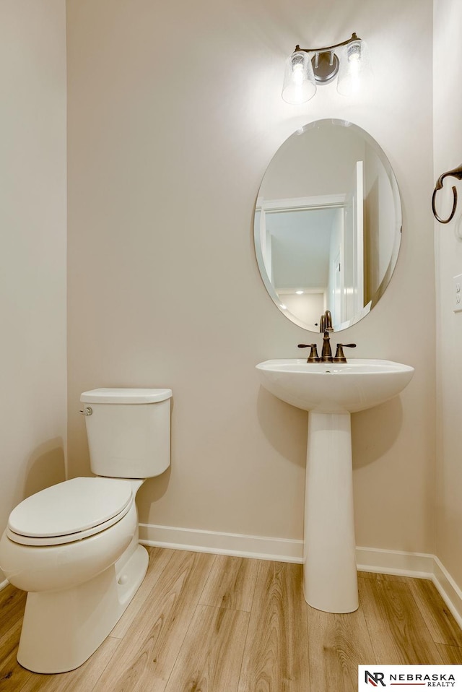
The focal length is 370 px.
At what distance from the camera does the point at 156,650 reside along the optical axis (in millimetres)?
1116

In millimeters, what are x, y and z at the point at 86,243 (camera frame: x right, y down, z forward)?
(-700, -500, 1788)

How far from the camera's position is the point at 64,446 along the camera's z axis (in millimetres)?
1800

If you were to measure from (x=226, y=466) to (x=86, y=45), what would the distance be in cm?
209

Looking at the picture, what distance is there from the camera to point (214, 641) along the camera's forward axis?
115 cm

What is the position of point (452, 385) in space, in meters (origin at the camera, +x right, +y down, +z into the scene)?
(0.80, 0.14, 1.33)

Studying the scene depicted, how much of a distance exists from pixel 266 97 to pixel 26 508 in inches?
71.0

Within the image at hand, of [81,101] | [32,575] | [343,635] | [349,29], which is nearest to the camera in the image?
[32,575]

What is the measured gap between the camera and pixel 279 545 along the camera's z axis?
1584 millimetres

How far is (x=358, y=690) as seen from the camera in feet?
3.21

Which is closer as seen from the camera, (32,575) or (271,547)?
(32,575)

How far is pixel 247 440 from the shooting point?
1625 millimetres

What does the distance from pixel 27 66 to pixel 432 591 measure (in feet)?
8.66

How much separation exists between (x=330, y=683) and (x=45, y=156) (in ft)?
7.19

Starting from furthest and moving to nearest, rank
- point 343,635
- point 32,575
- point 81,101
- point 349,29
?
point 81,101 → point 349,29 → point 343,635 → point 32,575

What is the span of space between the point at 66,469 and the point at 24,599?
1.85 feet

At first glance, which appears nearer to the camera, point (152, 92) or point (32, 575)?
point (32, 575)

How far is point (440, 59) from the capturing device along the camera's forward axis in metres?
1.38

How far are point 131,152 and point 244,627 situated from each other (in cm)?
196

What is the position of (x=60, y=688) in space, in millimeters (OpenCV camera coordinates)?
(-459, 925, 994)

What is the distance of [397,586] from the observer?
1407 mm

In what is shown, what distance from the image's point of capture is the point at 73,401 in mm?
1817

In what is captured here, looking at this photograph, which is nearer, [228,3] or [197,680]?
[197,680]
